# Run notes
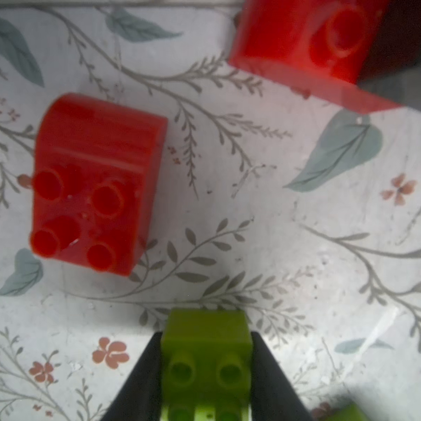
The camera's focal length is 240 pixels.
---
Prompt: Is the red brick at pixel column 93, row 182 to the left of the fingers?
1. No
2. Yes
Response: 2

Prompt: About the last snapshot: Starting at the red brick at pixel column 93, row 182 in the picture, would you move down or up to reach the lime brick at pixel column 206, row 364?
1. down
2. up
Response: 1

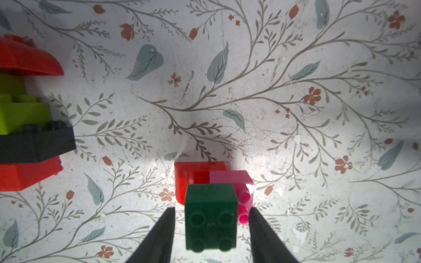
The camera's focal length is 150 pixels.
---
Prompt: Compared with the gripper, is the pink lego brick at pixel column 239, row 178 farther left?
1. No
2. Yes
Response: 1

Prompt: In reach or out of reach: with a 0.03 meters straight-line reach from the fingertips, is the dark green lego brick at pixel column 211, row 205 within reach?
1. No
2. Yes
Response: 2

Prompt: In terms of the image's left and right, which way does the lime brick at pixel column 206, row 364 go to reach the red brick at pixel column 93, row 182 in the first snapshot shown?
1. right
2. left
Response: 2

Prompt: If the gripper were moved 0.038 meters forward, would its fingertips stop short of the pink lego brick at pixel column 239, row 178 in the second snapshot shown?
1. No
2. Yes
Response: 1

